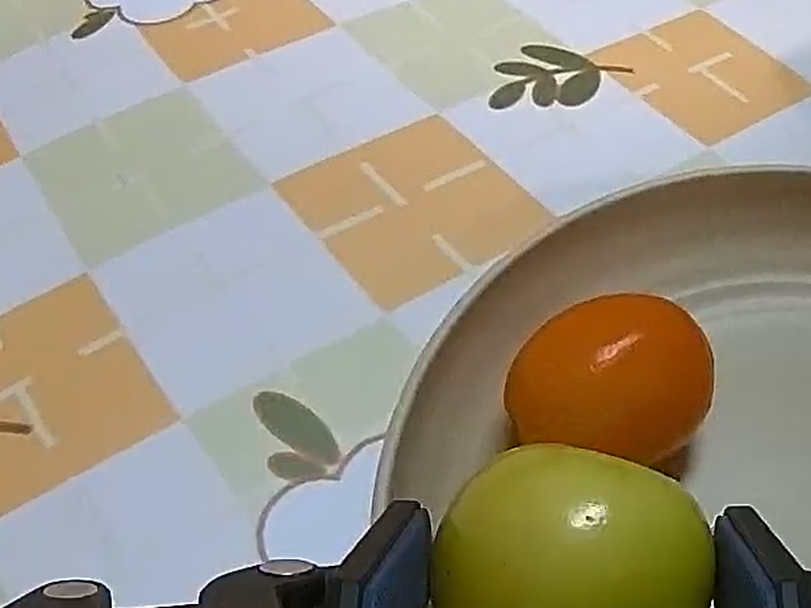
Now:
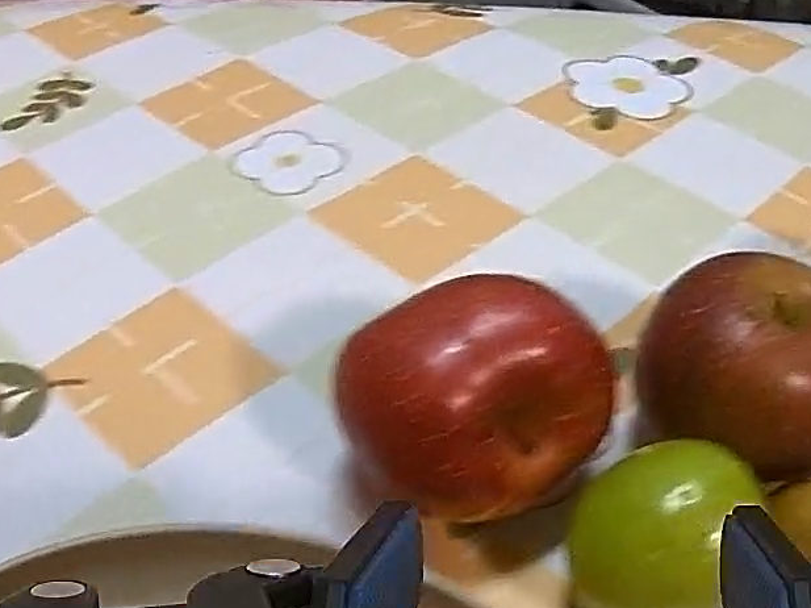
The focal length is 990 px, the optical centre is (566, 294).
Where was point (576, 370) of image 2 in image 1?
out of view
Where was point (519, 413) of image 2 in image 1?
out of view
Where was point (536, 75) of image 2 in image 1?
out of view
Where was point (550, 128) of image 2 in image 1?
out of view
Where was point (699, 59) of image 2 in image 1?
out of view
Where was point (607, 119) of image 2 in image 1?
out of view
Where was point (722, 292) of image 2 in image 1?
out of view
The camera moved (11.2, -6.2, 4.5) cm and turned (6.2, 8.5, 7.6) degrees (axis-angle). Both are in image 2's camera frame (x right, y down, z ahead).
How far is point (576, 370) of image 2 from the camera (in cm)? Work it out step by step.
Same point in image 1: out of view, so can't triangulate
Depth by eye ~ 23.4 cm
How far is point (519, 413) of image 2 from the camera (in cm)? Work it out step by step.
Same point in image 1: out of view, so can't triangulate
Depth by eye ~ 22.7 cm
